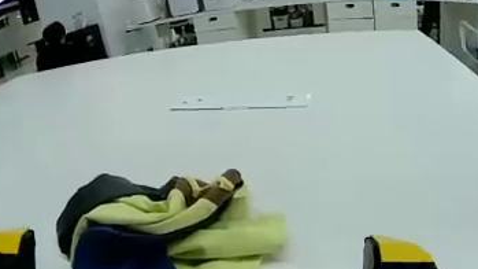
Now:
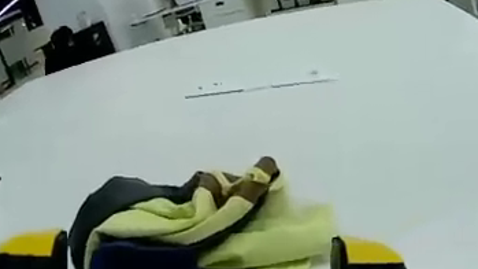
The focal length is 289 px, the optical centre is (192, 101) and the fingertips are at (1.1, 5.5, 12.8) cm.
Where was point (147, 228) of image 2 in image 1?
[127, 218]
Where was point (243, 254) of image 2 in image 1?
[205, 247]
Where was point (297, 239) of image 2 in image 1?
[253, 239]
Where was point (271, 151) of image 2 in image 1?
[239, 164]
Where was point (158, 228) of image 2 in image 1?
[136, 219]
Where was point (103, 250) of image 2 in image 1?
[90, 233]
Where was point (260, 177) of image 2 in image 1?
[226, 185]
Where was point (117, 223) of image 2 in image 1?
[102, 212]
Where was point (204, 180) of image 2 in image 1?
[179, 183]
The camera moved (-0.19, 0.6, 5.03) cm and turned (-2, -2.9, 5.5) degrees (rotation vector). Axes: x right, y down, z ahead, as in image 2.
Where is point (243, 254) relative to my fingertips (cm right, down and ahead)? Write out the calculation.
Same point in image 1: (205, 247)
Lens distortion: too large to triangulate
Depth ≈ 20.7 cm
Right of the camera ≈ 4.1 cm
Down from the camera ≈ 12.3 cm
Offset = (right, down, depth) − fingertips = (4.1, 12.3, 20.7) − (1.1, 5.5, 12.8) = (3.0, 6.8, 7.9) cm
Between the fingers? no
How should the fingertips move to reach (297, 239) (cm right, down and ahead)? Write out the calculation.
Same point in image 1: (253, 239)
Lens distortion: too large to triangulate
Depth ≈ 20.5 cm
Right of the camera ≈ 8.6 cm
Down from the camera ≈ 11.2 cm
Offset = (right, down, depth) − fingertips = (8.6, 11.2, 20.5) − (1.1, 5.5, 12.8) = (7.5, 5.7, 7.7) cm
Between the fingers? no
